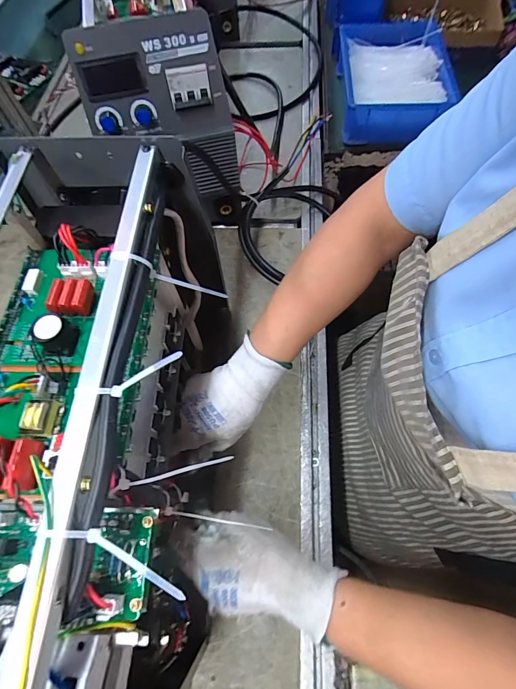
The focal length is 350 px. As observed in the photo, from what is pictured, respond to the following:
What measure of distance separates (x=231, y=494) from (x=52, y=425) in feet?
0.903

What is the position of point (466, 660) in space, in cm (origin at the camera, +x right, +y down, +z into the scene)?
(14.2, 21.5, 23.9)

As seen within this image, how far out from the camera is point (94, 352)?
0.766 ft

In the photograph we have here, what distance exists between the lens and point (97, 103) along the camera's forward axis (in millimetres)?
456

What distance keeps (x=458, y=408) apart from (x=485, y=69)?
99.6 cm

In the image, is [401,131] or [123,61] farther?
[401,131]

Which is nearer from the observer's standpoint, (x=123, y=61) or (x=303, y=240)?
(x=123, y=61)

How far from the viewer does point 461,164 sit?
0.875 feet

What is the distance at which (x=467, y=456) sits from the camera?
24.1 centimetres

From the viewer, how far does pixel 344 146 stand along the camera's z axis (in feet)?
2.417

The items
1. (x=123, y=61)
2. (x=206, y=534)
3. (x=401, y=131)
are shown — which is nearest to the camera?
(x=206, y=534)

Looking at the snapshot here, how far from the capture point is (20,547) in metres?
0.234

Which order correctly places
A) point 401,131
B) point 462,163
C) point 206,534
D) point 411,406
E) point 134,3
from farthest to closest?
point 401,131 > point 134,3 > point 411,406 > point 206,534 > point 462,163

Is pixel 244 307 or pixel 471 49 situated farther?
pixel 471 49

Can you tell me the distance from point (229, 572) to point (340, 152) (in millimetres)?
763

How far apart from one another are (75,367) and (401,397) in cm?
33.4

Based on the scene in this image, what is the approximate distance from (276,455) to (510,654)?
0.974ft

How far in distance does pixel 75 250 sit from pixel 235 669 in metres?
0.467

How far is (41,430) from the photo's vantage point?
0.250 metres

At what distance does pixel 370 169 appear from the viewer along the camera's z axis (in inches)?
29.80

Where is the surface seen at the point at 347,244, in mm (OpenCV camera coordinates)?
(87, -97, 340)

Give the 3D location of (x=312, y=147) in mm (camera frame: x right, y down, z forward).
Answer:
(118, -427, 764)

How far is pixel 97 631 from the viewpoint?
20.7cm
